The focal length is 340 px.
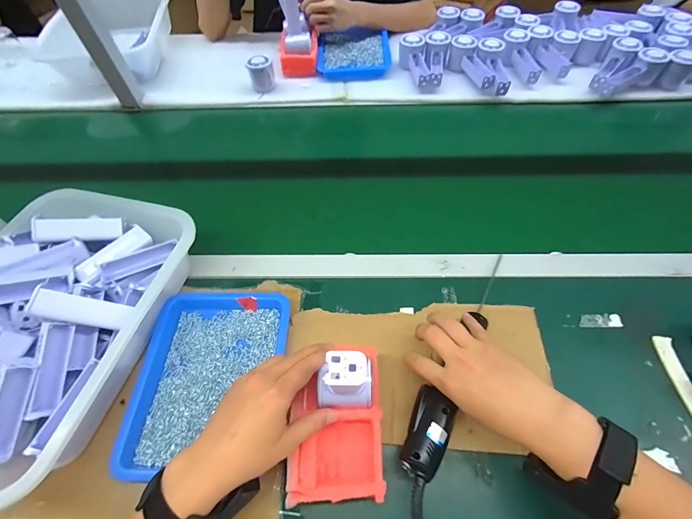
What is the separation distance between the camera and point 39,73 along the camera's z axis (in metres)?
0.950

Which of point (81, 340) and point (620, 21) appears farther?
point (620, 21)

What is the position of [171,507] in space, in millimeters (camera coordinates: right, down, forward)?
(-141, 201, 277)

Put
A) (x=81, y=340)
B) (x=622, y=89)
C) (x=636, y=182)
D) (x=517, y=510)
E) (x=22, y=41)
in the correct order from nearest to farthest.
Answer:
(x=517, y=510)
(x=81, y=340)
(x=636, y=182)
(x=622, y=89)
(x=22, y=41)

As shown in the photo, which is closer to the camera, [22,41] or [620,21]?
[620,21]

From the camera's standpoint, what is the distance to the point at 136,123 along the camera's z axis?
85.7 centimetres

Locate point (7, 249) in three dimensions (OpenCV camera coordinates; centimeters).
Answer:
(-44.0, -1.3, 44.7)

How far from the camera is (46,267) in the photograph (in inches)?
17.38

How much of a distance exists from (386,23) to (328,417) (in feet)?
3.052

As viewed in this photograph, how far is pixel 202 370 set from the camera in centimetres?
43.8

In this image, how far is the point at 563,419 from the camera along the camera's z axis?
29.5cm

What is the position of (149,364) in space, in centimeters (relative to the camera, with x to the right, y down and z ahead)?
(-24.4, 13.0, 42.5)

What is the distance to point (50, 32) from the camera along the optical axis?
78.6cm

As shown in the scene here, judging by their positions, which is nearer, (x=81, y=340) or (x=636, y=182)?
(x=81, y=340)

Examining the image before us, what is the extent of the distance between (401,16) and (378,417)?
957 millimetres

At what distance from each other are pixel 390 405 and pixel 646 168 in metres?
0.644

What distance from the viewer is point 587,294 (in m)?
0.473

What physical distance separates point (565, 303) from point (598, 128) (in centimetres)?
53.2

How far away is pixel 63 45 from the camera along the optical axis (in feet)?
2.695

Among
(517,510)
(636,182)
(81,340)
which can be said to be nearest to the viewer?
(517,510)

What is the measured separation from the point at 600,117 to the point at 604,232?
366 millimetres

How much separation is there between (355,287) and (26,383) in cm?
39.4

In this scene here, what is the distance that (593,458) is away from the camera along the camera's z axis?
0.272 m
